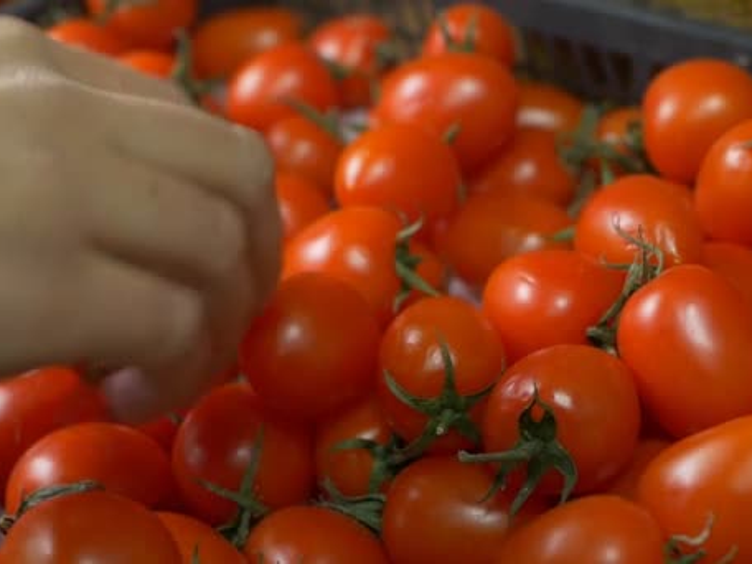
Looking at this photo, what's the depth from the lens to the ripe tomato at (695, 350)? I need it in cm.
Close to 36.9 cm.
